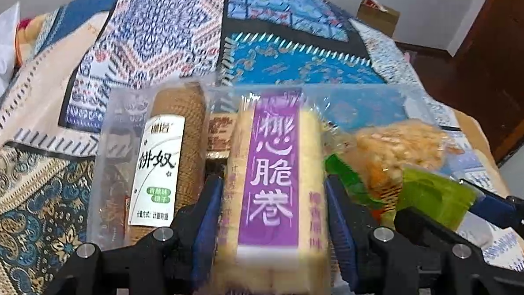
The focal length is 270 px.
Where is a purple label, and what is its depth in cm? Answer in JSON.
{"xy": [270, 197], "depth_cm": 9.8}
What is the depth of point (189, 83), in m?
0.158
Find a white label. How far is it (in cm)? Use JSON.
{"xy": [153, 193], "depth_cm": 11.2}
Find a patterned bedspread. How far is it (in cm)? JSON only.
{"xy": [133, 44], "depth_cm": 28.2}
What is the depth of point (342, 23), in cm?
43.2
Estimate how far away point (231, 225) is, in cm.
9.2
